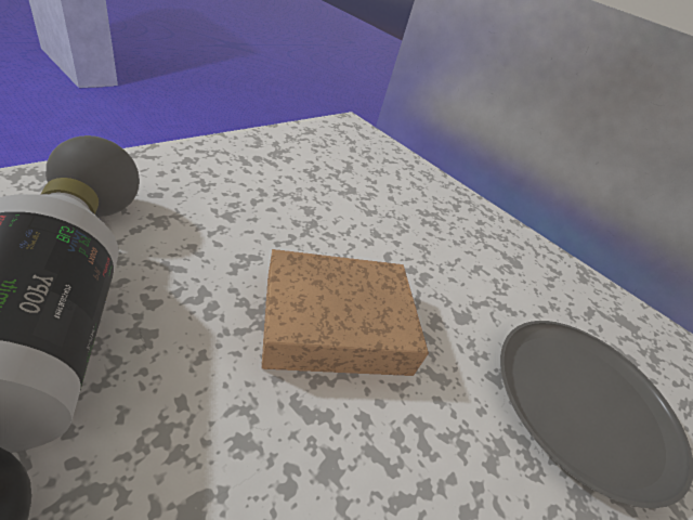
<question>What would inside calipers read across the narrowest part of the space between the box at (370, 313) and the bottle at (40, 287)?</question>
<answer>Around 3.3 inches.</answer>
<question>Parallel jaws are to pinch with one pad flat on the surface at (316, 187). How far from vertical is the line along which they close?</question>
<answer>Around 0°.</answer>
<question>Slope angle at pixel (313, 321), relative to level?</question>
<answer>Around 0°.</answer>
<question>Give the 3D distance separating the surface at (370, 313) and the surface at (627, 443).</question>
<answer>Around 7.5 inches.</answer>
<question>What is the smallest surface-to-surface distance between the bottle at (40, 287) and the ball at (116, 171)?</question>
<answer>Around 0.2 inches.</answer>
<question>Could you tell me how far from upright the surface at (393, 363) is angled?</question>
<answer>Around 0°.</answer>
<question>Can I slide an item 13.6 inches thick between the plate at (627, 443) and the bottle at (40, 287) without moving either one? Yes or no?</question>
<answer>No.</answer>
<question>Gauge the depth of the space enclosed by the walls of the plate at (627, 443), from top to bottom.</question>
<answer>Around 0.3 inches.</answer>
